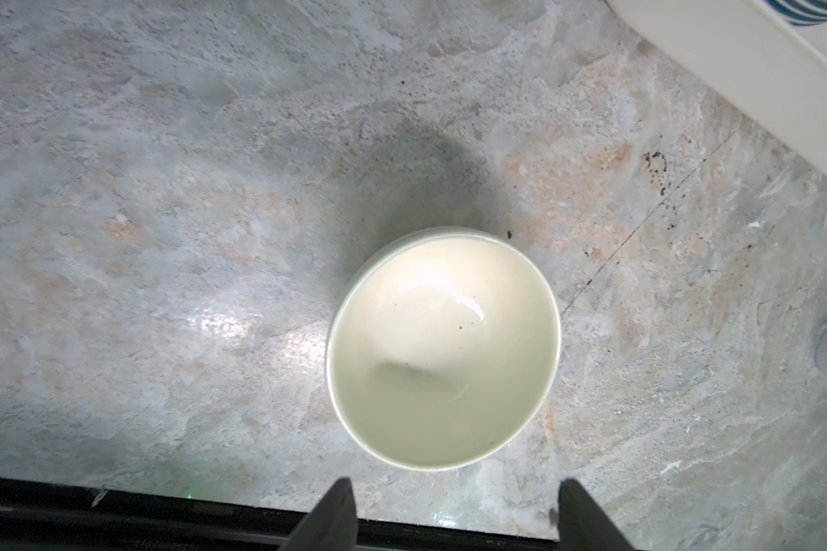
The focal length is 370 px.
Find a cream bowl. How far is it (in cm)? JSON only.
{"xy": [443, 341], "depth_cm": 23.8}
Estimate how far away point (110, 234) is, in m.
0.179
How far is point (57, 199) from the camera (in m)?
0.170
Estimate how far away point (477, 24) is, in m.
0.200
